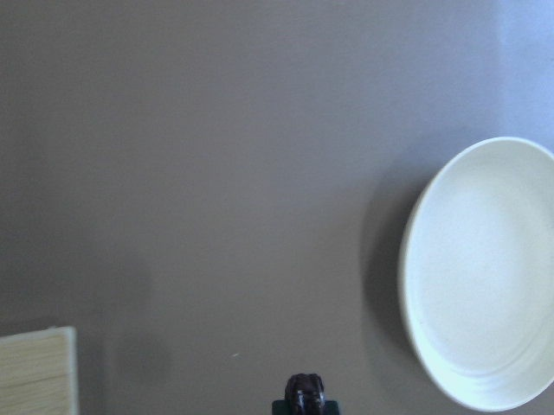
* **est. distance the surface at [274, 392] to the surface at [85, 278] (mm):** 135
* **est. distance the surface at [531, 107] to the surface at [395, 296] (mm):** 215
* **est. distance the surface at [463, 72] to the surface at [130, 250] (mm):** 285
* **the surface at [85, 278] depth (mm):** 217
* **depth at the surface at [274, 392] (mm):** 255
